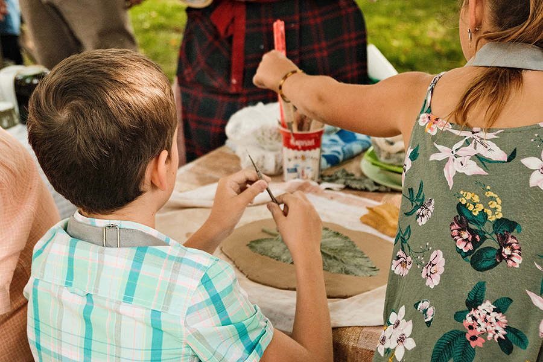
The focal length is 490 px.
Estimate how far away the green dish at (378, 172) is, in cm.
146.6
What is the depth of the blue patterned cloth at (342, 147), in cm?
163.6
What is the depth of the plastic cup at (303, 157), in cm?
144.8
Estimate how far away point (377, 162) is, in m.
1.47
